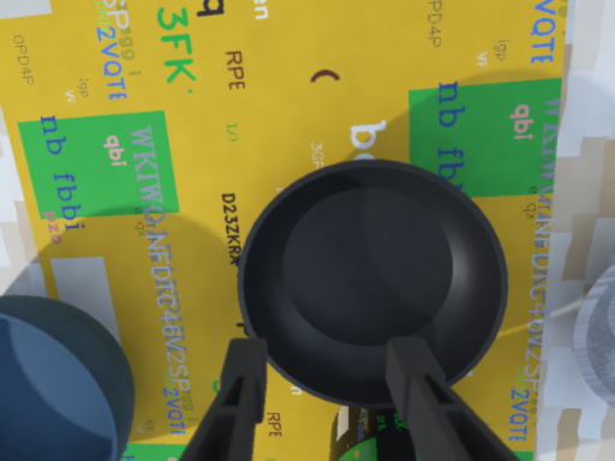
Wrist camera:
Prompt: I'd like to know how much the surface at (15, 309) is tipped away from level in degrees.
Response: About 85 deg

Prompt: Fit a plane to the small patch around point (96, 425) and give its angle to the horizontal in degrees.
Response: About 0 deg

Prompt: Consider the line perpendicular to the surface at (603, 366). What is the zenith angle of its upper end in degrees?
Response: About 48 deg

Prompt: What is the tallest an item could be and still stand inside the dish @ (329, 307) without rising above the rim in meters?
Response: About 0.026 meters

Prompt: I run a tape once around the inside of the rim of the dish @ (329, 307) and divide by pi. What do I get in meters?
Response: About 0.100 meters

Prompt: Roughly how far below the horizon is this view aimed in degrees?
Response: About 74 deg

